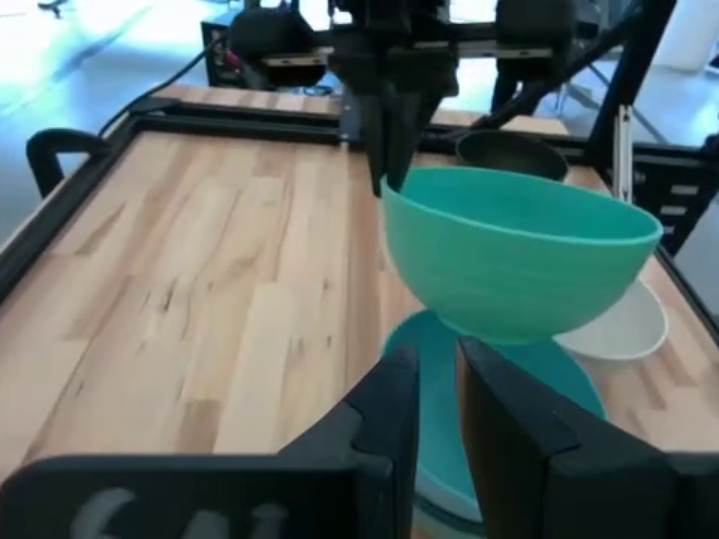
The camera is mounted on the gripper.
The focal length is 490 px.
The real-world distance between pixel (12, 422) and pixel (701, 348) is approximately 0.645 m.
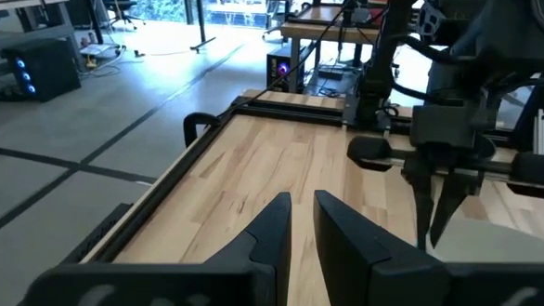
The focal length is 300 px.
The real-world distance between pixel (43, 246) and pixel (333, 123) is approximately 1.601 m.
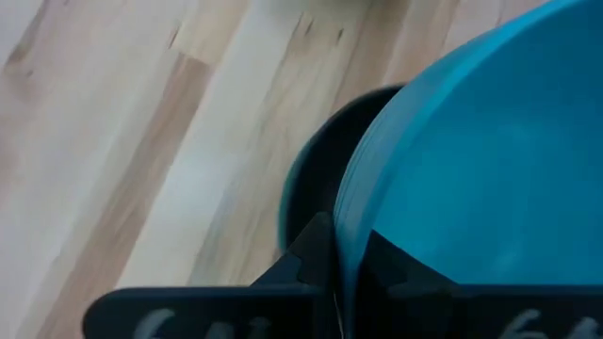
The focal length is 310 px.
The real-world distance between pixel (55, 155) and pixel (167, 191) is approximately 0.080 m.
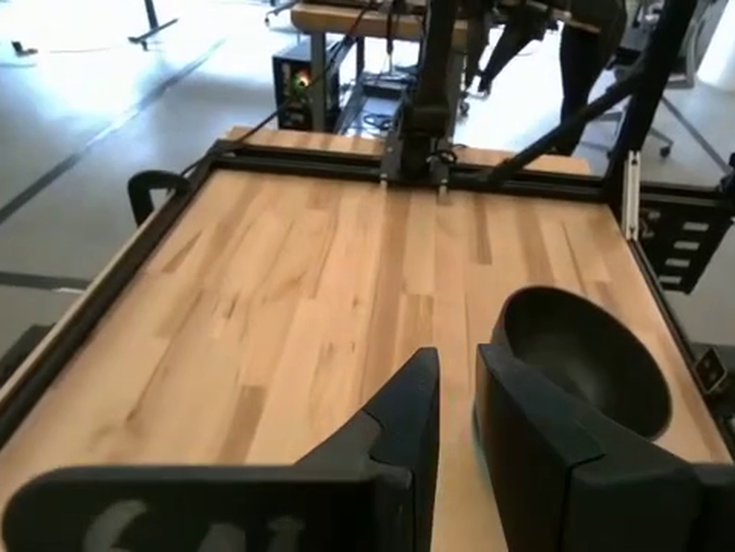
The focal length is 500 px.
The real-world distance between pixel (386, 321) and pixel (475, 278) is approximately 0.161 m.
